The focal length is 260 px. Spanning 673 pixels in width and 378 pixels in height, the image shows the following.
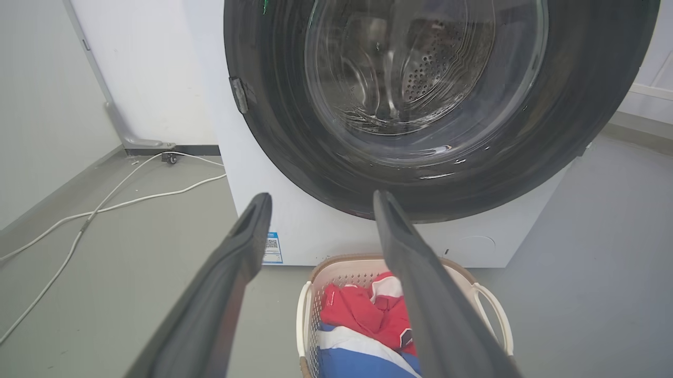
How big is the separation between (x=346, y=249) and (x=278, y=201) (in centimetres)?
19.0

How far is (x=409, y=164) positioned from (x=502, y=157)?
139 mm

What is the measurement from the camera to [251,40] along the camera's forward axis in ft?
1.027

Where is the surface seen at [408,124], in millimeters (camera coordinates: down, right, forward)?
(-98, 132, 456)

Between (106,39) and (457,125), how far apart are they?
1144mm

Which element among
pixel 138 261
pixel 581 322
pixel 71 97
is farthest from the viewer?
pixel 71 97

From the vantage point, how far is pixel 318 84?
1.292 ft

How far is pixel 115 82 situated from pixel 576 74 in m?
1.315

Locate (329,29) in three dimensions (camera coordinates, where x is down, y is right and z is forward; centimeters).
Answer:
(-20.8, -0.7, 35.2)

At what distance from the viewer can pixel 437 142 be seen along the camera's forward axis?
43.9 centimetres

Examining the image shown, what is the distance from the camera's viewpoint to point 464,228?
0.529 metres

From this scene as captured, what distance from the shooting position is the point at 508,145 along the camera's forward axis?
380 millimetres

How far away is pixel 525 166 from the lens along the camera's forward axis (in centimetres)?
38.5

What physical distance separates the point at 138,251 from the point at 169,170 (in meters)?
0.420

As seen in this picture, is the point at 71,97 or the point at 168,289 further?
the point at 71,97

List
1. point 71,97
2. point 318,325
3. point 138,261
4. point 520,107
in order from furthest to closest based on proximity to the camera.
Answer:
point 71,97 → point 138,261 → point 318,325 → point 520,107

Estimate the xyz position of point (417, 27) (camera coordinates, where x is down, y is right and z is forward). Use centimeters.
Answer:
(-21.8, 11.9, 36.3)

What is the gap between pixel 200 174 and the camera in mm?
1003

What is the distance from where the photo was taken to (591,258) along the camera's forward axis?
2.141 feet

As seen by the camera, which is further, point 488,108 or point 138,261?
point 138,261

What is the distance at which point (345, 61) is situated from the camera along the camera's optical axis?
38.6 cm

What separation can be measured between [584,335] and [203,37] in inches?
34.41

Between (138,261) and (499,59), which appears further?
(138,261)
